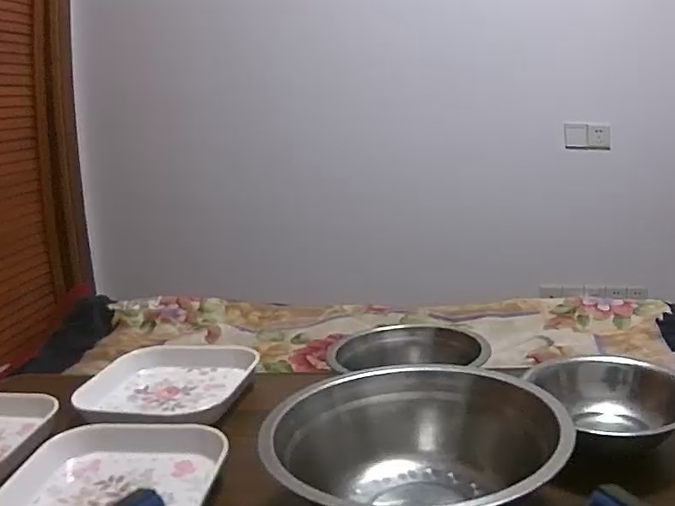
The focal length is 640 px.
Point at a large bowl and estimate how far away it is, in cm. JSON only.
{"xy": [414, 441], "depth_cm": 42.1}
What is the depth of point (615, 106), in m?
2.098
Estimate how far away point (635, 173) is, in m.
2.169
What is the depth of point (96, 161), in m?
2.347
